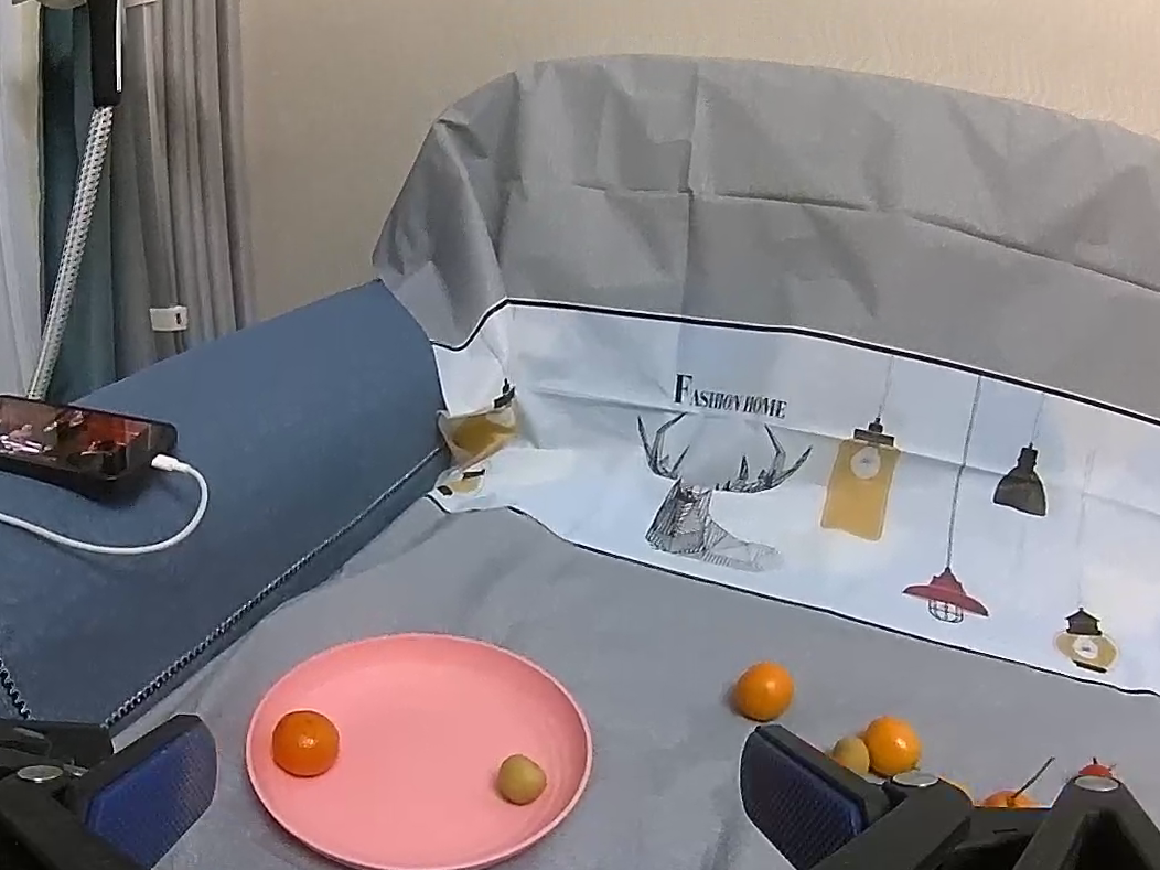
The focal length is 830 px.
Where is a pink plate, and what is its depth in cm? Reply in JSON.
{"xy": [422, 678], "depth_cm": 54.3}
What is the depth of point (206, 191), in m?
1.08
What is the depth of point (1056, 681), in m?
0.54
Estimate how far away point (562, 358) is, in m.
0.83
